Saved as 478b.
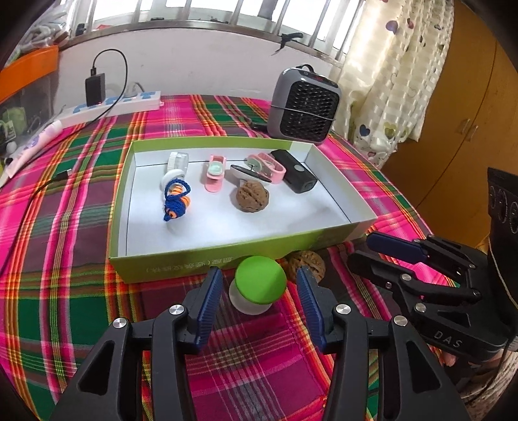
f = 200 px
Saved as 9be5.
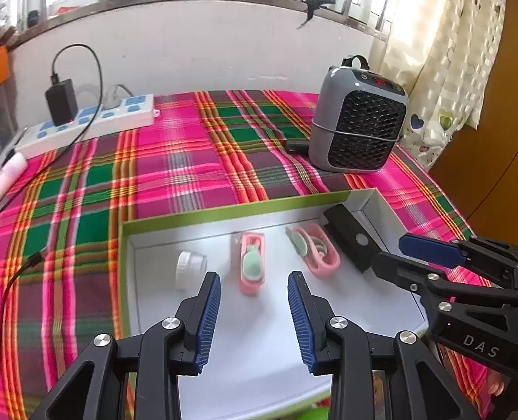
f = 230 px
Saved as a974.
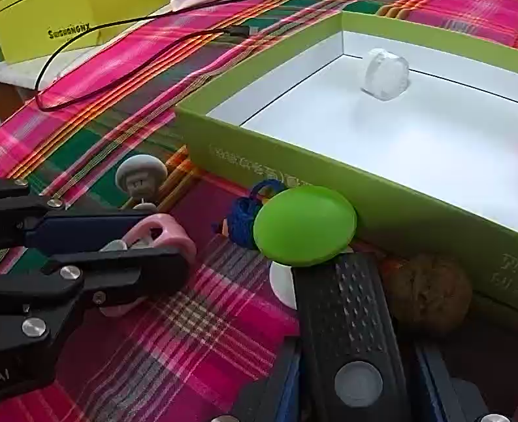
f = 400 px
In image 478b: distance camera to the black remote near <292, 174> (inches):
8.9
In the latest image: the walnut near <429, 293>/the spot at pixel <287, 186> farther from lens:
spot at pixel <287, 186>
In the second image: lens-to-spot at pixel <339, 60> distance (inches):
20.0
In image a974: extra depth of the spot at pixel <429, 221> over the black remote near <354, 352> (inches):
0.8
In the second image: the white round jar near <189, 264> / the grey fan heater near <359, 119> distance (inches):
8.6
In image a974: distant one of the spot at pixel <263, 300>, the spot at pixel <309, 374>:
spot at pixel <263, 300>
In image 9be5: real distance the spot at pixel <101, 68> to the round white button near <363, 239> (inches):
21.0
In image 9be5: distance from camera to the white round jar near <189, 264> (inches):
6.0
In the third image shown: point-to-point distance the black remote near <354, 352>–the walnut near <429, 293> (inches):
1.2
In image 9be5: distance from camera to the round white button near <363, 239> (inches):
7.5
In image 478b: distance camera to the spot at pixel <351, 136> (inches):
27.9
